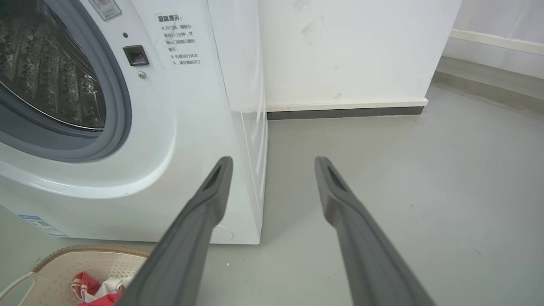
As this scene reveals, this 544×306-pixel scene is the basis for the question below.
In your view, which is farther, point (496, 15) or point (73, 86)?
point (496, 15)

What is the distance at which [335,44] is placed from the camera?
2.463 ft

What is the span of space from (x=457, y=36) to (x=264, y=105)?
1.258 metres

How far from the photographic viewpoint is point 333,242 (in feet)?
1.759

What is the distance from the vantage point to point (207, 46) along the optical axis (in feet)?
0.704

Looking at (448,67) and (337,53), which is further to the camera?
(448,67)

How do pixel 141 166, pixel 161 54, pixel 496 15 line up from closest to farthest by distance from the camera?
pixel 161 54, pixel 141 166, pixel 496 15

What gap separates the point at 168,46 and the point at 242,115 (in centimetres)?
15.0

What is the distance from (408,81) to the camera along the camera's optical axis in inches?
32.15

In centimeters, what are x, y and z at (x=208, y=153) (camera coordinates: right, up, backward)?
(-9.3, -0.4, -31.4)

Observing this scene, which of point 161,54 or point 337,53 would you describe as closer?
point 161,54

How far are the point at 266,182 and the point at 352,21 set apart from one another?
61.7 cm

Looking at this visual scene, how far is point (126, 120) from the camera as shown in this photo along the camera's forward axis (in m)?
0.306

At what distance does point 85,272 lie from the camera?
45.3 centimetres

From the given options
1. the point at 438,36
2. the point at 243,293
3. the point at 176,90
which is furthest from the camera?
the point at 438,36

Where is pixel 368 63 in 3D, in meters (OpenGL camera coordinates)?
(0.369, 0.330, -0.782)

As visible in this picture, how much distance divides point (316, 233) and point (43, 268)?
1.987ft

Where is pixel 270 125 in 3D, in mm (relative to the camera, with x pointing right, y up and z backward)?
(-3, 117, -960)

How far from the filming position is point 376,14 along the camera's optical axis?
68.0 cm

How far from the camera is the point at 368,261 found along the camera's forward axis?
0.064m

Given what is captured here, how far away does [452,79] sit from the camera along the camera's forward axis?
41.96 inches

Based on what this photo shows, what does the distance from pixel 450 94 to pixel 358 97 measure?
1.833 ft

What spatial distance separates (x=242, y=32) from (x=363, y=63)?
59.9 centimetres
